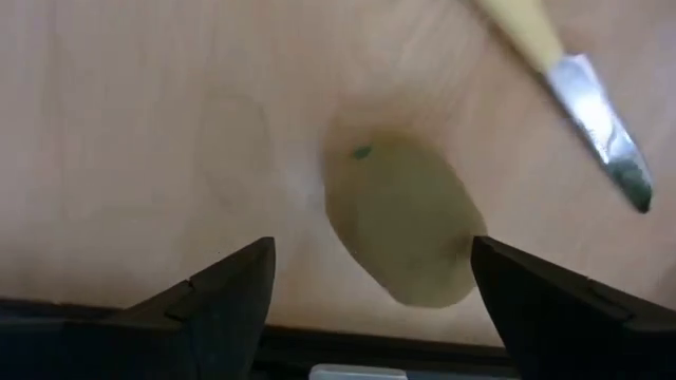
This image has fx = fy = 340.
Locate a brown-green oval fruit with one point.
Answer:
[407, 215]
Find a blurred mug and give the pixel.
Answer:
I can't tell, because I don't see any blurred mug.
